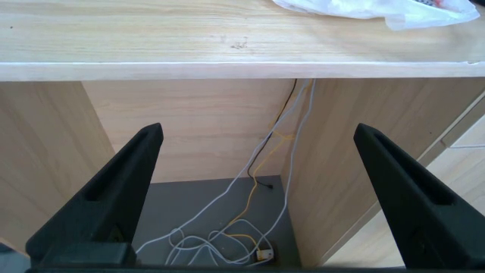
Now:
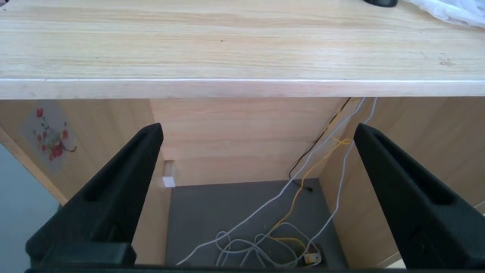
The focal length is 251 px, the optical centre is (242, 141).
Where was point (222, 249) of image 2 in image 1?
[174, 246]
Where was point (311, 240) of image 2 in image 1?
[264, 236]
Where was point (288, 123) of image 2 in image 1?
[234, 119]
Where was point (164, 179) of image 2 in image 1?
hidden
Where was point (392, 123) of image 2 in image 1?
[326, 117]
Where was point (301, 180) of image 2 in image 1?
[262, 177]
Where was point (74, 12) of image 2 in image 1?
out of view
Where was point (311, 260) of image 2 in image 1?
[263, 256]
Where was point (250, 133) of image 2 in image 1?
[198, 130]
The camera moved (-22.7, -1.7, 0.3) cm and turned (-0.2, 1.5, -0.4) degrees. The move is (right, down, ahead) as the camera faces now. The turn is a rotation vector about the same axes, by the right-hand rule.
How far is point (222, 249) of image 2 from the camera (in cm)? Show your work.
In image 1: (174, 246)
Lens distortion: small
With the camera's turn undone = (174, 246) rotated by (0.2, -1.5, 0.4) degrees = (166, 245)
Shift in x = 166 - 222 = -56 px
Pixels from centre = 166 - 242 = -76 px
Depth = (focal length * move right - pixels from centre * move ahead) / shift = (251 * (-22.7) - (-76) * 0.3) / (-56) = (-5697.7 - (-22.8)) / (-56) = -5674.9 / (-56) = 101.3 cm
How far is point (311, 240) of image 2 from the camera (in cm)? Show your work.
In image 1: (264, 236)
Lens distortion: small
With the camera's turn undone = (264, 236) rotated by (0.2, -1.5, 0.4) degrees = (257, 235)
Shift in x = 257 - 311 = -54 px
Pixels from centre = 257 - 242 = 15 px
Depth = (focal length * move right - pixels from centre * move ahead) / shift = (251 * (-22.7) - 15 * 0.3) / (-54) = (-5697.7 - 4.5) / (-54) = -5702.2 / (-54) = 105.6 cm
